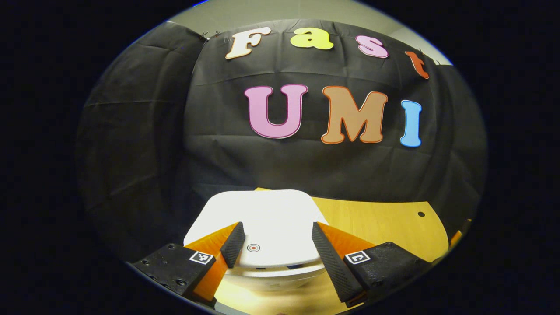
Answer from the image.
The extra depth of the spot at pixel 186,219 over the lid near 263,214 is 488mm.
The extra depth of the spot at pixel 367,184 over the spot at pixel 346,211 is 120mm.
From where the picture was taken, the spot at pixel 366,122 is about 536mm away.
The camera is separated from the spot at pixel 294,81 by 544mm.
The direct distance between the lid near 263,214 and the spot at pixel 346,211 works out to 492mm.
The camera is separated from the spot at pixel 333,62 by 471mm.
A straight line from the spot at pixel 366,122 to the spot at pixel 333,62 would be 367mm long.
